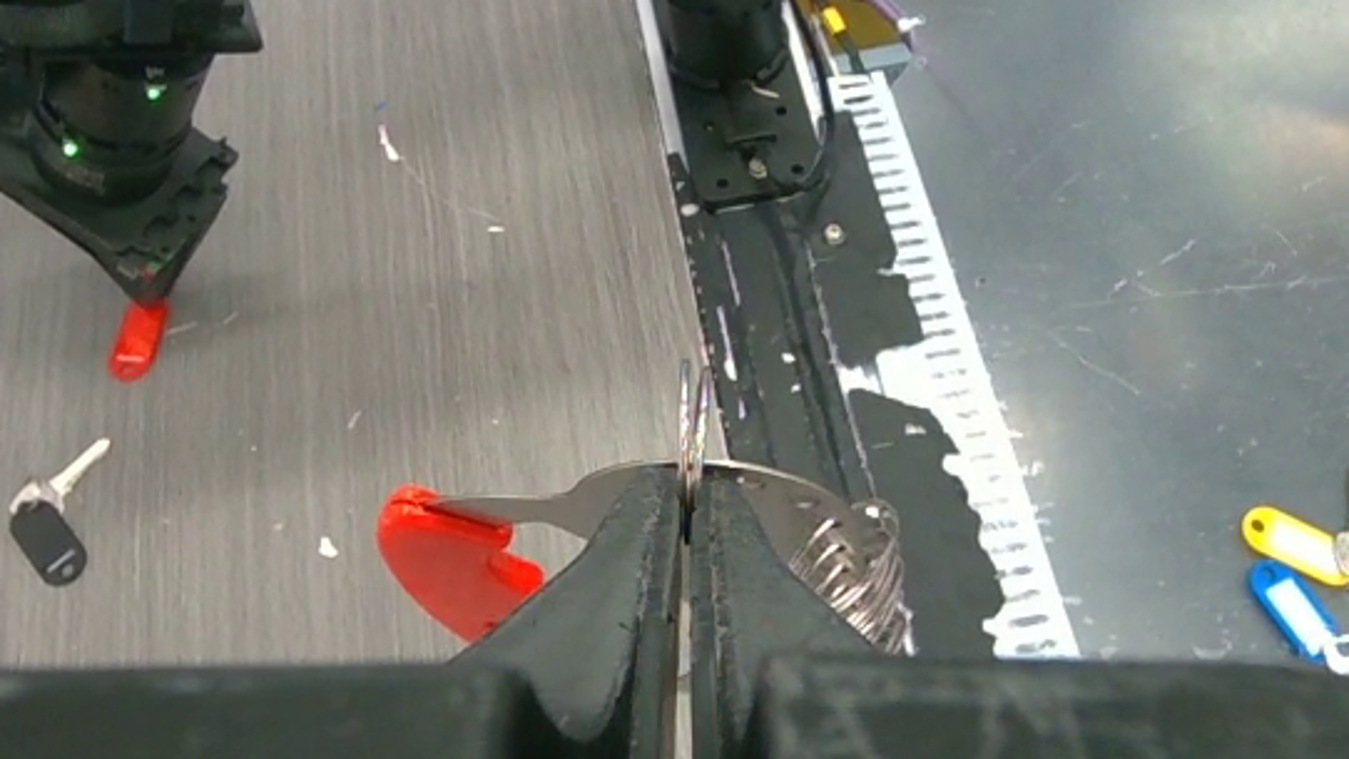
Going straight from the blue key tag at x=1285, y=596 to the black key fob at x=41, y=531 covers 564 mm.
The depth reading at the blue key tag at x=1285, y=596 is 451 mm.
